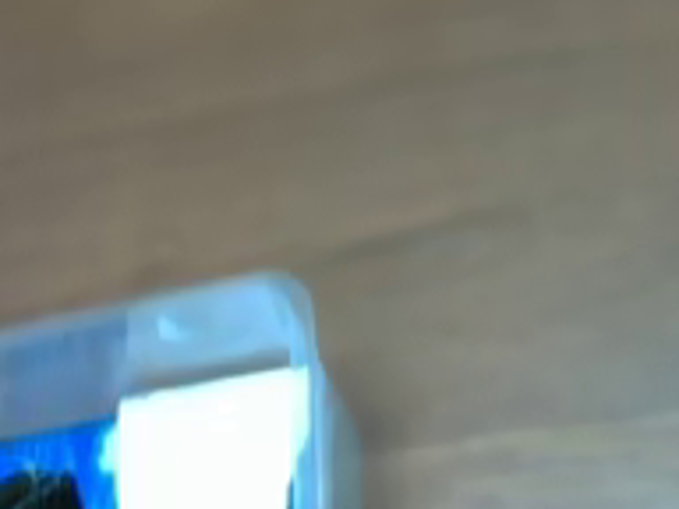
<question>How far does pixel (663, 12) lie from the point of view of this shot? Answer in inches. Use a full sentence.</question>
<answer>From where the picture was taken, pixel (663, 12) is about 23.2 in away.</answer>
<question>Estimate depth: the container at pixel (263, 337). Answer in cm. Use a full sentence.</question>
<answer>The estimated depth of the container at pixel (263, 337) from the camera is 49.2 cm.</answer>
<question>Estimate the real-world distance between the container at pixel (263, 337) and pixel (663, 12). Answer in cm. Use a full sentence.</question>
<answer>The distance separating the container at pixel (263, 337) and pixel (663, 12) is roughly 27.4 cm.</answer>
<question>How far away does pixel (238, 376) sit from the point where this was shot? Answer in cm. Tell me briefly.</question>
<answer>Pixel (238, 376) lies at roughly 51.3 cm from the camera.</answer>
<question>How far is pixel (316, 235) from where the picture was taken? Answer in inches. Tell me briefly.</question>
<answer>Looking through the camera, pixel (316, 235) is about 23.1 in away.</answer>
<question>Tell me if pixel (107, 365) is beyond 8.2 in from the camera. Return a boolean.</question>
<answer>True</answer>
